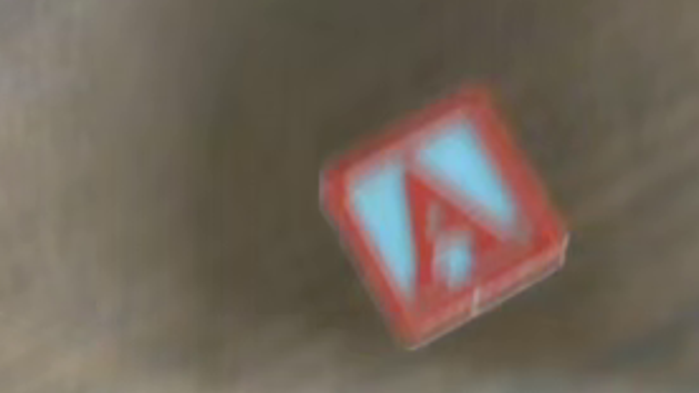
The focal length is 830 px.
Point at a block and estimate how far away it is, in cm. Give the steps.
Position in the image: (434, 201)
Endpoints: (357, 265), (531, 166)
Size in the image = √((531 - 357)² + (265 - 166)²) = 200 px
Real size ≈ 3.1 cm
Distance from the camera = focal length · real size / size in the image = 830 · 3.1 / 200 = 12.9 cm
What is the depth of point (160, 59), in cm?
16.3
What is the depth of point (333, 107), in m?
0.16
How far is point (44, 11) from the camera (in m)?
0.17
